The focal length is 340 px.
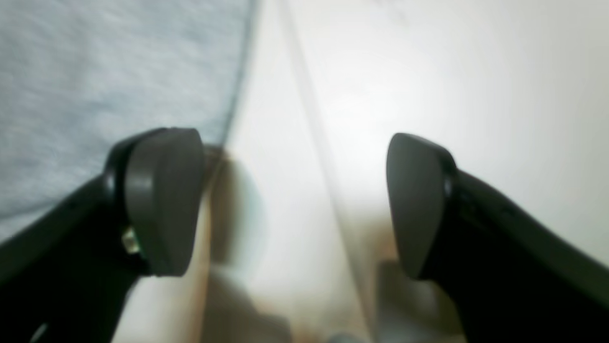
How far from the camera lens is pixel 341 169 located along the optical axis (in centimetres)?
13.3

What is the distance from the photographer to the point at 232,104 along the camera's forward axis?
0.470ft

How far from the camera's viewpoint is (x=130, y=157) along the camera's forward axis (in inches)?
2.86

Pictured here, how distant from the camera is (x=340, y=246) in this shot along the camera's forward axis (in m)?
0.132

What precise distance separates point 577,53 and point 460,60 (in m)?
0.035

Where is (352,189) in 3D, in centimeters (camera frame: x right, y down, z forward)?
(1.8, 0.7, 13.2)

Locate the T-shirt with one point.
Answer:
[48, 83]

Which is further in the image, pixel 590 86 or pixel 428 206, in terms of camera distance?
pixel 590 86

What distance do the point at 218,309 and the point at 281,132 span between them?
80mm

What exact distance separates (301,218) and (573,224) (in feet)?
0.304

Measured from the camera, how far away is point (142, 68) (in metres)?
0.151

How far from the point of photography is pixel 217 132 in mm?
145

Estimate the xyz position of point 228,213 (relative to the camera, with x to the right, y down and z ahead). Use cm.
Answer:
(-3.3, 1.8, 14.4)

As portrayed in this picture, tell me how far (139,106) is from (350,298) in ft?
0.403

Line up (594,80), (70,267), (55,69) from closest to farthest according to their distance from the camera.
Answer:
(70,267)
(594,80)
(55,69)

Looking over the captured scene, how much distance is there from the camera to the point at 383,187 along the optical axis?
12.8 centimetres

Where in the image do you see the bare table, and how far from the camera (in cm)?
(514, 83), 11.8 cm

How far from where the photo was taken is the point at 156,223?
2.88 inches

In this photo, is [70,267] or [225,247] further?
[225,247]
